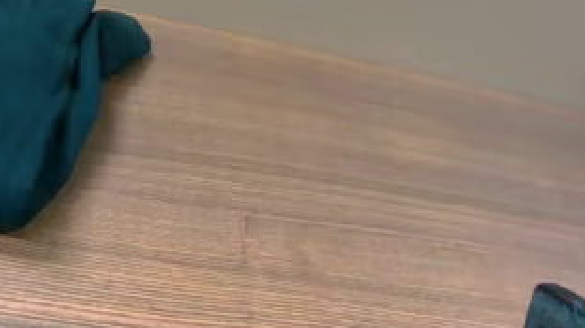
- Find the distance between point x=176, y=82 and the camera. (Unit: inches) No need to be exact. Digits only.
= 20
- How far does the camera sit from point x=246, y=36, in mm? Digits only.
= 617
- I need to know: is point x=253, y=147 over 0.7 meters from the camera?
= no
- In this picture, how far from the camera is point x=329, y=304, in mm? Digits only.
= 356
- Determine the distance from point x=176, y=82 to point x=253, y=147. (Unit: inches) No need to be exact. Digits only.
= 4
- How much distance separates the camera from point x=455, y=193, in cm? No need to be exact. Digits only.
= 49
